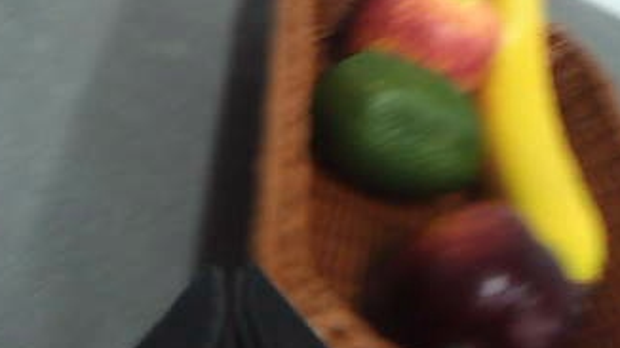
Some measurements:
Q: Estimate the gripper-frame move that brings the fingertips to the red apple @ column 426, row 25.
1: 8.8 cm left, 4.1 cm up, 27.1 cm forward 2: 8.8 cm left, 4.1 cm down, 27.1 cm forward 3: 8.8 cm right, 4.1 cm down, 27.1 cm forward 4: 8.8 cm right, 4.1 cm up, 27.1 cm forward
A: 3
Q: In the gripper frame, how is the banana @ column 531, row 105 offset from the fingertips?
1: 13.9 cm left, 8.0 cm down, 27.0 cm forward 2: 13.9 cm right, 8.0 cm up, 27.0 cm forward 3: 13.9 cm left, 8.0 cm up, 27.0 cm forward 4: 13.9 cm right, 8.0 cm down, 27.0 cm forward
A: 4
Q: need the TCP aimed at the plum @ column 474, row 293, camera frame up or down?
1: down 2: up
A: 1
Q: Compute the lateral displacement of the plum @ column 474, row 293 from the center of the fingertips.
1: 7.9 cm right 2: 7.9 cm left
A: 1
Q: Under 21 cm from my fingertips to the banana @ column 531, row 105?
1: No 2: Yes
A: 1
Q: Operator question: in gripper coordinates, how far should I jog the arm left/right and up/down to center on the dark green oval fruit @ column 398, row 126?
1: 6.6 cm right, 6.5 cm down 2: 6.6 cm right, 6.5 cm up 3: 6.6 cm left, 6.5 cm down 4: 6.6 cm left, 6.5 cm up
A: 1
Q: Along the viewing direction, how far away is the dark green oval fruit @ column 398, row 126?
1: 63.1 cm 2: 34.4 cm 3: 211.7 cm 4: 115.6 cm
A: 2
